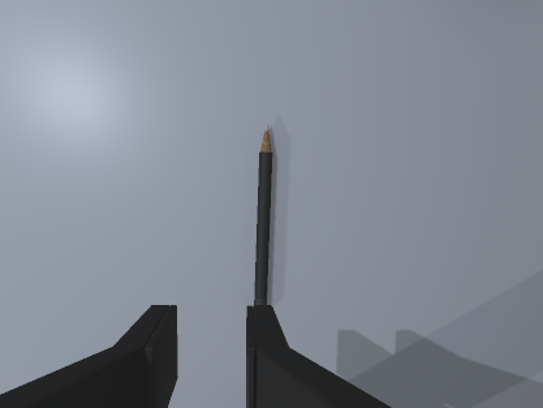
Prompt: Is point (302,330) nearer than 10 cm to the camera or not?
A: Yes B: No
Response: B

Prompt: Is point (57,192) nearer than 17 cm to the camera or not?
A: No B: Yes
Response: A

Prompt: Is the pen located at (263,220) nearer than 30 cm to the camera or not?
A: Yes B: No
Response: A

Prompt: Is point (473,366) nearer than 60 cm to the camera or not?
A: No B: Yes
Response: B

